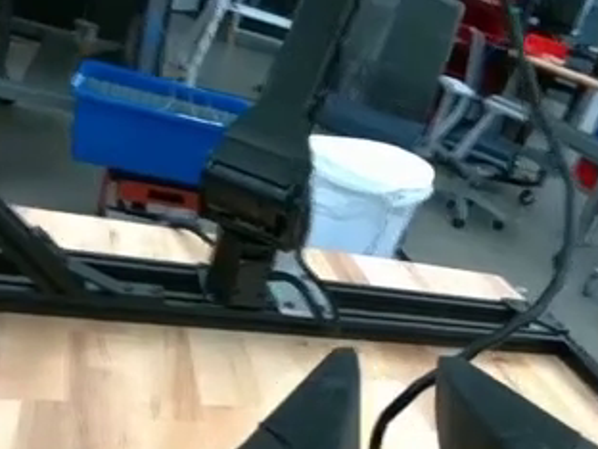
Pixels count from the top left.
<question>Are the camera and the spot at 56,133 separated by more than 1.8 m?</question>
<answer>Yes.</answer>
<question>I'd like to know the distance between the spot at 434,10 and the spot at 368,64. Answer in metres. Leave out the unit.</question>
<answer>0.37</answer>
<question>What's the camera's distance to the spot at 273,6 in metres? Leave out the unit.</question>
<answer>4.70</answer>
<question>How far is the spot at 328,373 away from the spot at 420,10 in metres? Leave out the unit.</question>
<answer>2.98</answer>
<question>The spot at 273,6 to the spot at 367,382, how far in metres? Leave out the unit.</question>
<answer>4.54</answer>
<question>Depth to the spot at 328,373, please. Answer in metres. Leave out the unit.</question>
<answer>0.09</answer>
